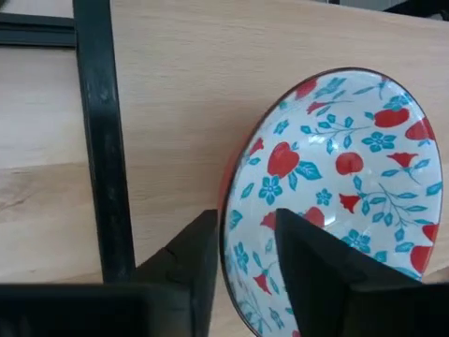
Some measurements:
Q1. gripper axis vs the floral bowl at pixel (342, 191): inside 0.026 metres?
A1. no

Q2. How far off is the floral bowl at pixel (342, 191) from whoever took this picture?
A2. 0.155 metres

